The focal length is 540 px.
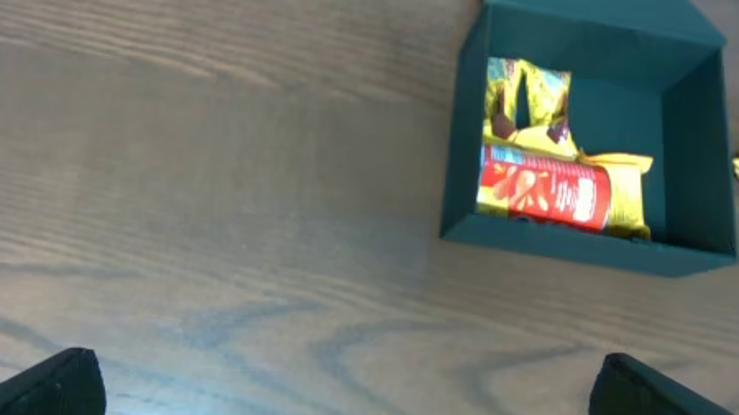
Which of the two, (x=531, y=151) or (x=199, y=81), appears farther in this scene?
(x=199, y=81)

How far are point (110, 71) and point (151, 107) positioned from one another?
5.2 cm

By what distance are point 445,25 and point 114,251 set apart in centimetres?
35.7

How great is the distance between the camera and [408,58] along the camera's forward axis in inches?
19.34

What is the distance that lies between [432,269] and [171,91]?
269 millimetres

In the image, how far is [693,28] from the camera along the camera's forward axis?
444 mm

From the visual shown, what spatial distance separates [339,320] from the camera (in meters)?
0.413

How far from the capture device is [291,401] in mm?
392

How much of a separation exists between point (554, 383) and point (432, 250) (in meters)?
0.137

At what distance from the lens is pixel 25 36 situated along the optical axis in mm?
450

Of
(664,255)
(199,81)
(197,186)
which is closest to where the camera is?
(664,255)

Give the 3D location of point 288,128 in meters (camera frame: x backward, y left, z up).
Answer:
(-0.455, 0.070, 0.068)

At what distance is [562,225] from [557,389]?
12.8 cm

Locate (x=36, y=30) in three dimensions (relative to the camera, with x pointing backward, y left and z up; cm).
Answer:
(-45.4, 29.7, 15.8)

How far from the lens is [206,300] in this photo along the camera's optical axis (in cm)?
40.5

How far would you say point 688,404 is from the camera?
0.076 m

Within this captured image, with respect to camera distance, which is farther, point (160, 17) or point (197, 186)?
point (160, 17)

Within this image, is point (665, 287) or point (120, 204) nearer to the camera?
point (120, 204)

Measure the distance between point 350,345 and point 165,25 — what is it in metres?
0.326

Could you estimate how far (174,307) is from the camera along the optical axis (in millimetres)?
400

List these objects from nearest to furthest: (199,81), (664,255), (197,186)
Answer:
(664,255) → (197,186) → (199,81)

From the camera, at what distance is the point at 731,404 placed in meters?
0.434

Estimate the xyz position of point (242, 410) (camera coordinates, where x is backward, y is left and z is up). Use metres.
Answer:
(-0.385, 0.092, -0.147)
